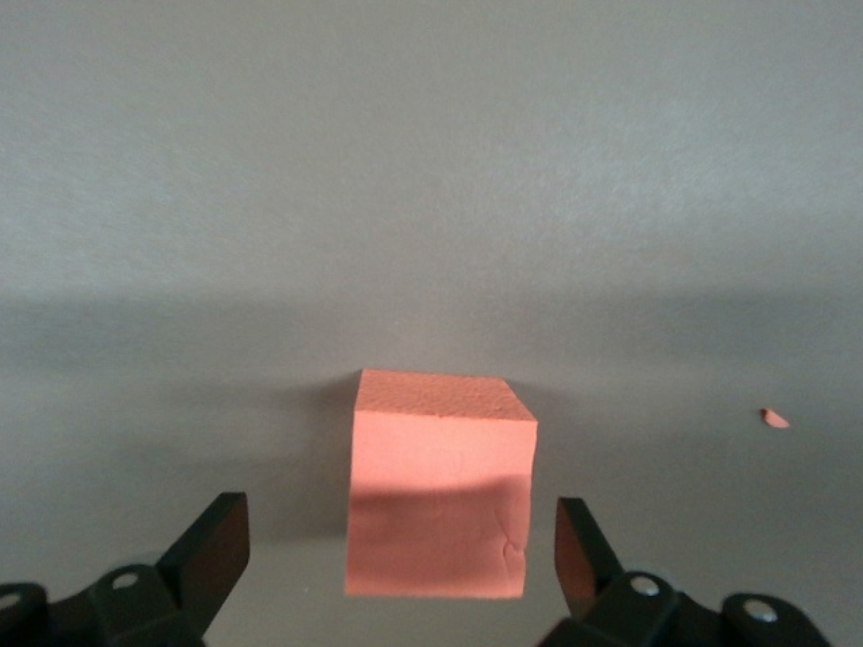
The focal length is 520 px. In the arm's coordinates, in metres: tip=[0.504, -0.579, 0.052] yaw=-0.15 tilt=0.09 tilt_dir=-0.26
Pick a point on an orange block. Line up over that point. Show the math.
Orange block: at (438, 484)
Spot straight below the gripper: (402, 526)
Error right in the image: about 0.011 m
Error up in the image: about 0.015 m
Image right, in the arm's axes = (cos(yaw), sin(yaw)) = (cos(-0.15), sin(-0.15)) = (0.989, -0.149)
Image up, in the arm's axes = (-sin(yaw), cos(yaw)) = (0.149, 0.989)
Move = error right * image right + error up * image up = 0.011 * (0.989, -0.149) + 0.015 * (0.149, 0.989) = (0.013, 0.013) m
Target = tip + move = (0.504, -0.579) + (0.013, 0.013) = (0.517, -0.566) m
Length of the move = sqrt(0.013^2 + 0.013^2) = 0.018 m
Lined up before the move (within 0.02 m)? 0.018 < 0.02, so yes
